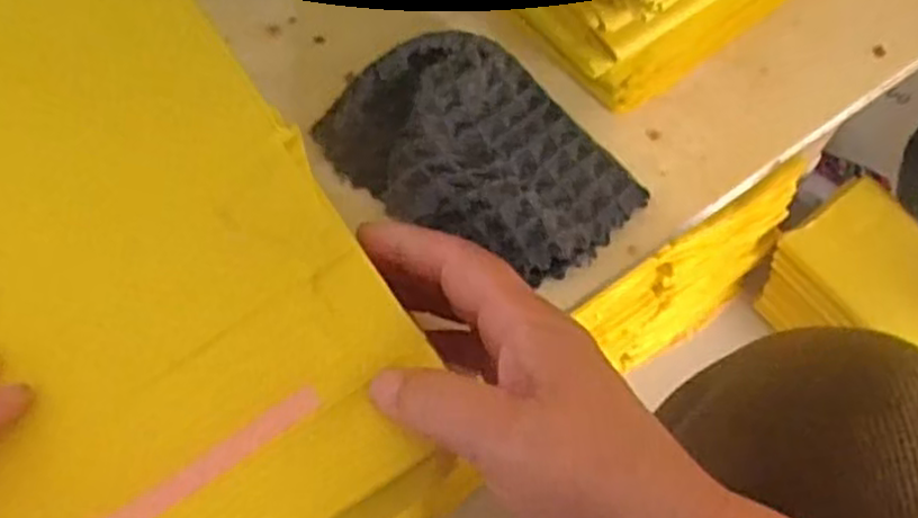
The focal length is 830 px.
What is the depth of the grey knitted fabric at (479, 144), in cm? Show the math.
Endpoints: (372, 61), (577, 268)
True size ≈ 13.7 cm
Apparent size = √((577 - 372)² + (268 - 61)²) = 291 px
Depth = focal length · true size / apparent size = 830 · 13.7 / 291 = 39.1 cm
